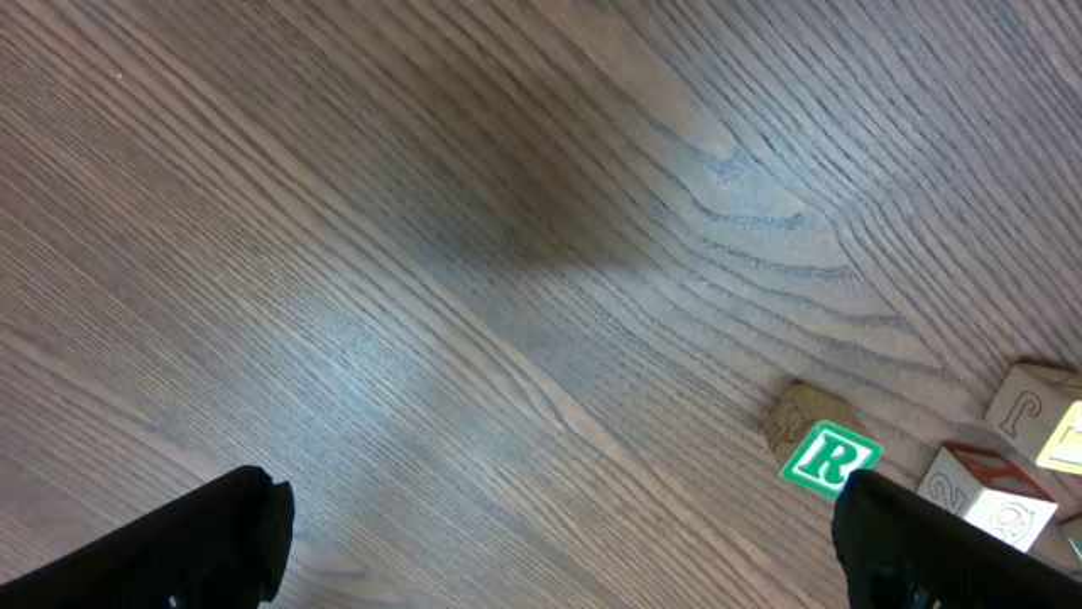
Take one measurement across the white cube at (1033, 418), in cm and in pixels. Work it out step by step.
True size ≈ 3.8 cm
Opposite edges: (1033, 366), (1033, 460)
Size in pixels = 460 − 366 = 94 px
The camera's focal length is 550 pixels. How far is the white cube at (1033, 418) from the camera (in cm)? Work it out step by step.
Distance = focal length × true size ÷ size in pixels = 550 × 3.8 ÷ 94 = 22.2 cm
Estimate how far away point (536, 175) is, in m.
0.216
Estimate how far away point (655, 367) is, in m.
0.243
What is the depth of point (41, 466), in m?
0.292
